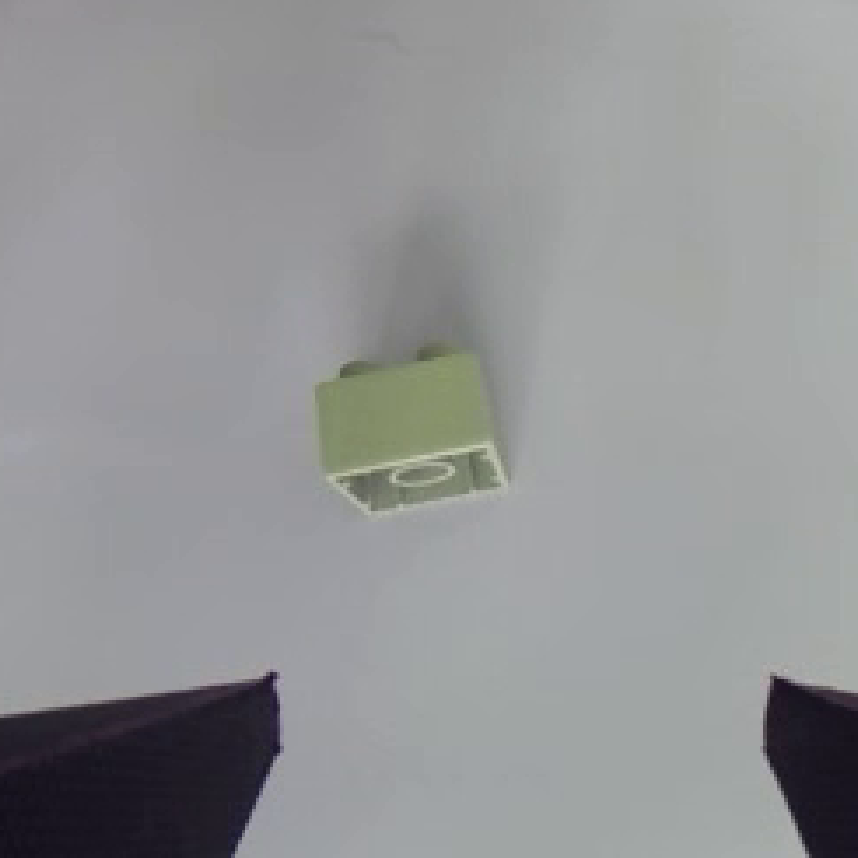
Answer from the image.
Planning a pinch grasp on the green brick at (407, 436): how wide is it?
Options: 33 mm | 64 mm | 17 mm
33 mm
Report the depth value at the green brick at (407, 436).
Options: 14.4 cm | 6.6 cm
14.4 cm
